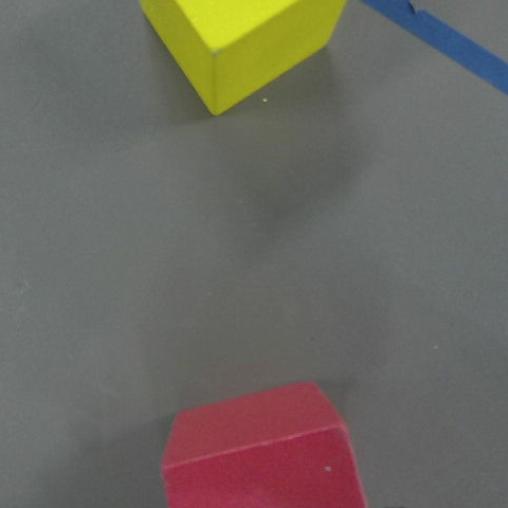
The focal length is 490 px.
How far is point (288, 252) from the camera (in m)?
0.177
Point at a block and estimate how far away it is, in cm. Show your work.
Location: (272, 449)
Edges: (167, 445), (349, 445)
Apparent span = 349 - 167 = 182 px
Actual span ≈ 5.0 cm
Distance from the camera = focal length · actual span / apparent span = 490 · 5.0 / 182 = 13.5 cm
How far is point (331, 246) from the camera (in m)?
0.176
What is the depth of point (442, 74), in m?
0.177
